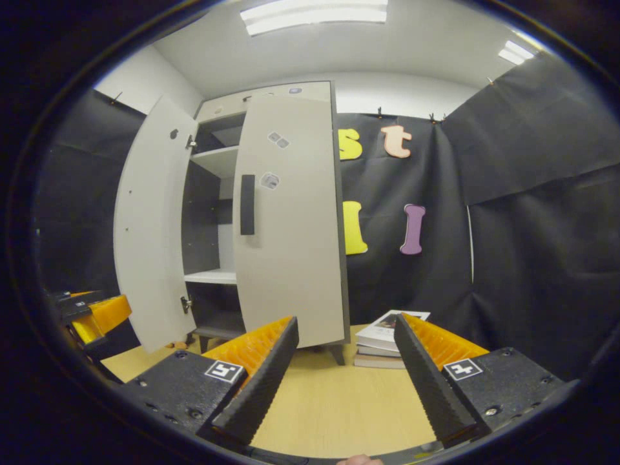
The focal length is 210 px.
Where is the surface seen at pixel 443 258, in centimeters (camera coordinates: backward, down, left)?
(-92.6, 15.8, -70.5)

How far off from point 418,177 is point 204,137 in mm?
1049

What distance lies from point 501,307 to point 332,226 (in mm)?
973

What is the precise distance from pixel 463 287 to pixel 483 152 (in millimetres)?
855

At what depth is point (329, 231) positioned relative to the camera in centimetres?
50.1

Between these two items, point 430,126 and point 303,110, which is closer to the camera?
point 303,110

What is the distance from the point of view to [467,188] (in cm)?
86.9

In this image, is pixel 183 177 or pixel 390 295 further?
pixel 390 295

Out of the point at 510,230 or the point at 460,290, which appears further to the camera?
the point at 460,290

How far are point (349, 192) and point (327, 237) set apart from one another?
1.973ft

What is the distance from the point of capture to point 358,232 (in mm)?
999

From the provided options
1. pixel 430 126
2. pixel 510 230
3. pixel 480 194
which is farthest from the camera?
pixel 430 126

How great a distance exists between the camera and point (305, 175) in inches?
20.02

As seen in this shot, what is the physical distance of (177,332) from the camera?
1.566 feet

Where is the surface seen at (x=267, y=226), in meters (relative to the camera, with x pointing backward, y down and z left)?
(-0.490, -0.017, 0.102)

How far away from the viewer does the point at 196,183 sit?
25.56 inches

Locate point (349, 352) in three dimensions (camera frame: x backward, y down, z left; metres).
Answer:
(-0.649, 0.518, -0.130)

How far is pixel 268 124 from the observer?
1.651 ft

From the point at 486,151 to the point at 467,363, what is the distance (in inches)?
44.98

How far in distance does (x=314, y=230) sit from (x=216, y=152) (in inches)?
17.63

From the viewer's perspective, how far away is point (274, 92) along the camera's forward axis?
55.5 cm

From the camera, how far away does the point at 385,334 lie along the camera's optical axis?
0.597 meters

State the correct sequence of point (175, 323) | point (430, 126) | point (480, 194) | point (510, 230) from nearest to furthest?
point (175, 323)
point (510, 230)
point (480, 194)
point (430, 126)
